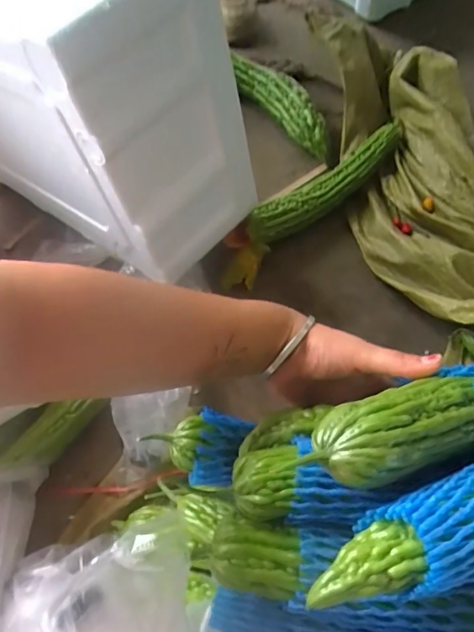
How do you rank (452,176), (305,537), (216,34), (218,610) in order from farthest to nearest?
(452,176) > (216,34) > (218,610) > (305,537)

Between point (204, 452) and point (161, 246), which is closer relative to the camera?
point (204, 452)

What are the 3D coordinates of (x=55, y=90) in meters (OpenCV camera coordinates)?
(-0.125, -0.155, 0.323)

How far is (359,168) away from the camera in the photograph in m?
0.610

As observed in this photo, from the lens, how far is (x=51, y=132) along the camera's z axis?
39.5 cm

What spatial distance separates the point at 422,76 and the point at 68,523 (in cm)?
68.0

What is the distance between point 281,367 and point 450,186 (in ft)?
1.165

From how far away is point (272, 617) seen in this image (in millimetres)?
321

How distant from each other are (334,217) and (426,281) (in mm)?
144

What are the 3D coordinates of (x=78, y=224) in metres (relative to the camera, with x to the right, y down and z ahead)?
(-0.177, -0.102, 0.526)

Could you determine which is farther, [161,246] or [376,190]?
[376,190]

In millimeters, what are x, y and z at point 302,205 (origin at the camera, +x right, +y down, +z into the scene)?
(82, -137, 583)

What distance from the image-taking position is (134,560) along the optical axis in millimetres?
304

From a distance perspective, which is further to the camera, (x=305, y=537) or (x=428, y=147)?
(x=428, y=147)

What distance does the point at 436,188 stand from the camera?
57.4cm

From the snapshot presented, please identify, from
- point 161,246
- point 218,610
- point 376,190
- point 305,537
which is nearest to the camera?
point 305,537

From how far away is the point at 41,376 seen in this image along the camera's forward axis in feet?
0.842

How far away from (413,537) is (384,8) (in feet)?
2.855

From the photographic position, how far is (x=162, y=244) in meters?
0.464

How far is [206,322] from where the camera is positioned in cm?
30.9

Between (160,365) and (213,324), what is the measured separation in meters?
0.046

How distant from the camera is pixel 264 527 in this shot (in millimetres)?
313

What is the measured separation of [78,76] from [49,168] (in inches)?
7.67
